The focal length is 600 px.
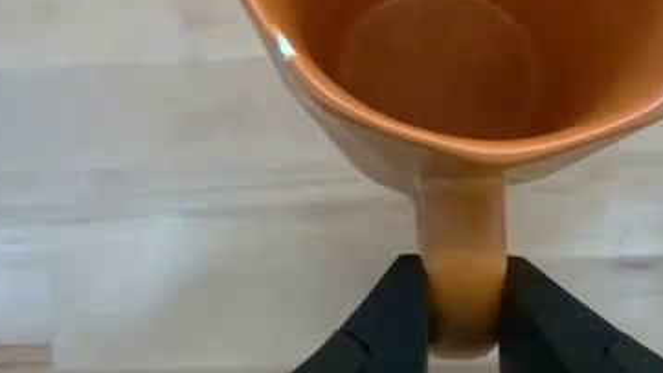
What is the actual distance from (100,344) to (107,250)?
43 mm

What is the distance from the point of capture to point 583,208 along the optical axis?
0.809 ft

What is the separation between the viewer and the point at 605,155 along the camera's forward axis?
244 mm

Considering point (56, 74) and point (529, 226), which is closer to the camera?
point (529, 226)

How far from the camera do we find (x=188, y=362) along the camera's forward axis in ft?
0.917

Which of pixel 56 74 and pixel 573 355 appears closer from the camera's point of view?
pixel 573 355

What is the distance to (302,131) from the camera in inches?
10.59

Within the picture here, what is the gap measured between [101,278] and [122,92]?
8.5cm

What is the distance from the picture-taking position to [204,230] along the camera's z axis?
27.8cm

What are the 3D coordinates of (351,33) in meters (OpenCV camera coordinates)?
(0.005, -0.035, 0.138)

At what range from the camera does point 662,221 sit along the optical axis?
0.789 ft

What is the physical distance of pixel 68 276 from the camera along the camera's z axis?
290 millimetres

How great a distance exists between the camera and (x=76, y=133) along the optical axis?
0.288 m

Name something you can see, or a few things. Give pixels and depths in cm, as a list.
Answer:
- orange ceramic mug (489, 13): 13.6 cm

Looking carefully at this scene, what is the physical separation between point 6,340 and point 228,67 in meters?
0.162

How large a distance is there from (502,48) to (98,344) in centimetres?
23.4

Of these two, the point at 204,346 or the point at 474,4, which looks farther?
the point at 204,346

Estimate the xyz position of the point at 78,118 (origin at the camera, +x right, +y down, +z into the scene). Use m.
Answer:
(-0.113, -0.031, 0.288)
